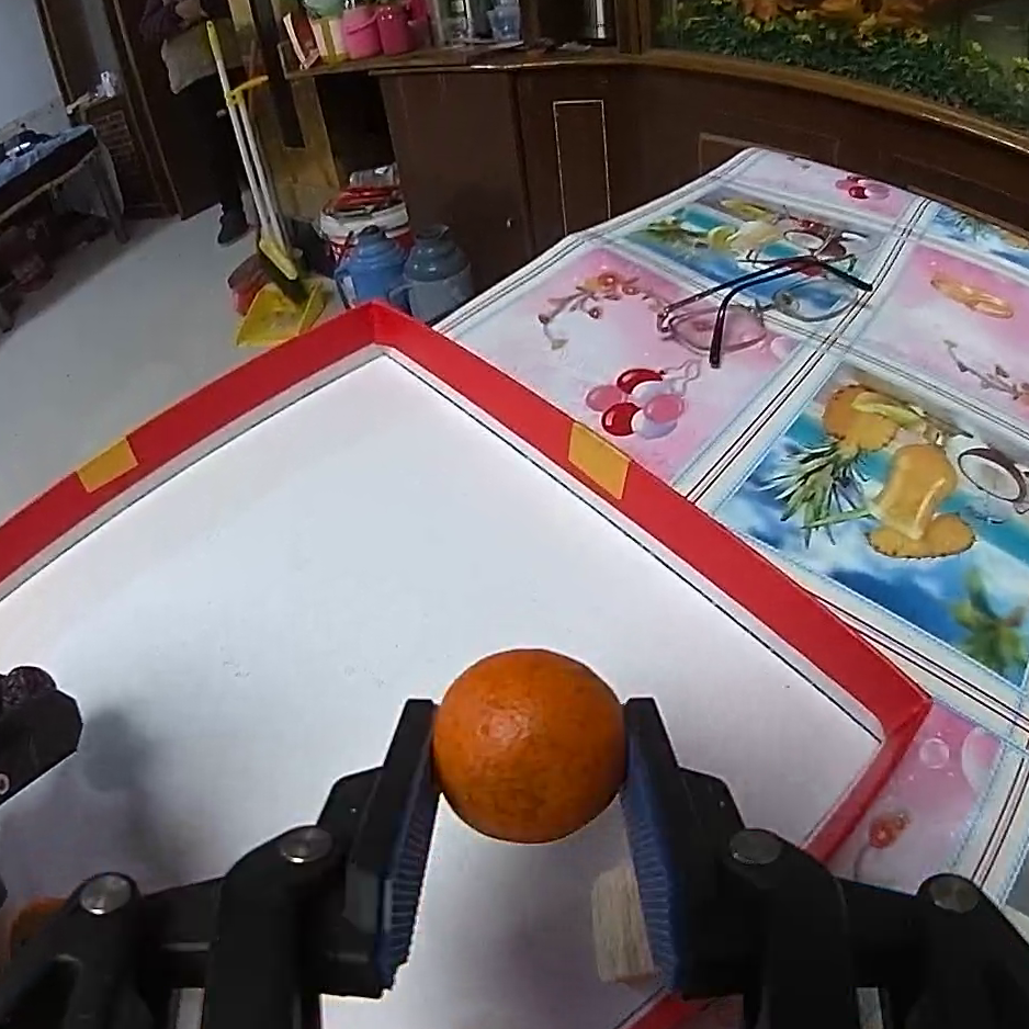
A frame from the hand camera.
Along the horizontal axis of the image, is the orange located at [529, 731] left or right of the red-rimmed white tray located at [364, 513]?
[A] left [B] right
[B]
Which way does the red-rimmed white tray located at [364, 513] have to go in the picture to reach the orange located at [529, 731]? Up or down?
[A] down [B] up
[A]
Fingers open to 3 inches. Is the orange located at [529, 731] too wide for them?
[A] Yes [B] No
[B]
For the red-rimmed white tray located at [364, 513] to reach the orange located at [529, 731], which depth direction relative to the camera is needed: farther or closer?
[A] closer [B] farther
[A]
